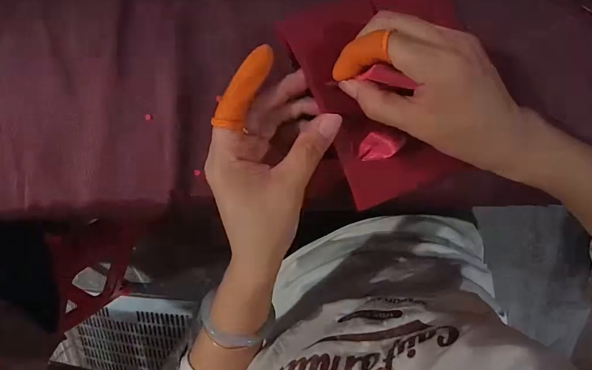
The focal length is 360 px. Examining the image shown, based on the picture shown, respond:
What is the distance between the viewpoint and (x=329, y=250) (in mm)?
461

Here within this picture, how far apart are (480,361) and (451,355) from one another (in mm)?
23

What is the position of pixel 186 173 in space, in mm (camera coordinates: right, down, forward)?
(-85, -10, 271)

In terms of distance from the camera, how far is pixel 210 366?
299 millimetres

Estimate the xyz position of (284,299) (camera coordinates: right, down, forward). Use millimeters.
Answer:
(-12, 140, 426)

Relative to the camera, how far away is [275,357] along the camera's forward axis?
0.946 ft

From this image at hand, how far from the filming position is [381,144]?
23.3cm

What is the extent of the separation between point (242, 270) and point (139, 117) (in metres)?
0.14

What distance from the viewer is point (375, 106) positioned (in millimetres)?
210

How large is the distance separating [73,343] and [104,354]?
160 millimetres

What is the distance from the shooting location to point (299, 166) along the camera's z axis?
224 mm

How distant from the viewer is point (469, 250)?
43.2 centimetres

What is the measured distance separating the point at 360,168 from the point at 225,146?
9.2 centimetres

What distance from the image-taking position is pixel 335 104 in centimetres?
22.4

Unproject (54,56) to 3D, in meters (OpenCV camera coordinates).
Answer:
(-0.211, -0.125, 0.257)

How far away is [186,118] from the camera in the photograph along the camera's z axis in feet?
0.85
